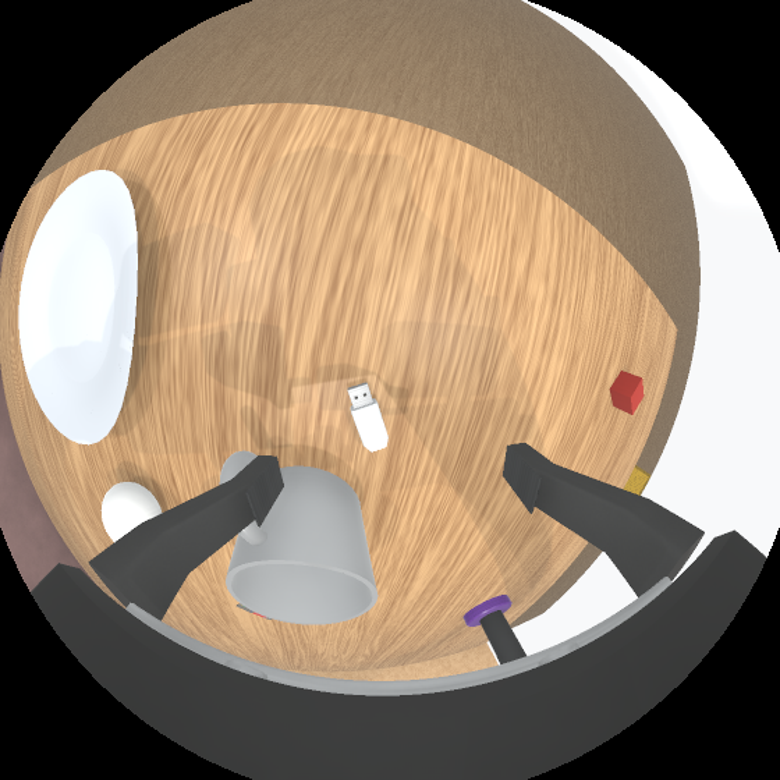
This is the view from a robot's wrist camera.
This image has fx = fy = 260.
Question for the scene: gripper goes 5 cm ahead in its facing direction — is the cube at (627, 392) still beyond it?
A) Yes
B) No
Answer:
A) Yes
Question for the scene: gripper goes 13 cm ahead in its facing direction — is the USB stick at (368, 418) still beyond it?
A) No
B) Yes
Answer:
A) No
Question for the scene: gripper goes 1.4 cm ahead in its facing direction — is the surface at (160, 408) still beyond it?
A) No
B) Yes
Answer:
B) Yes
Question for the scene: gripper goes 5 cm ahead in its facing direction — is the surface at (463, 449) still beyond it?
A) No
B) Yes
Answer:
B) Yes
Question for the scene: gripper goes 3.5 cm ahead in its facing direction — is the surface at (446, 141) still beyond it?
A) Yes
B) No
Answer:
A) Yes
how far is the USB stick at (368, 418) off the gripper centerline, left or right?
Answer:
1.3 cm to the left
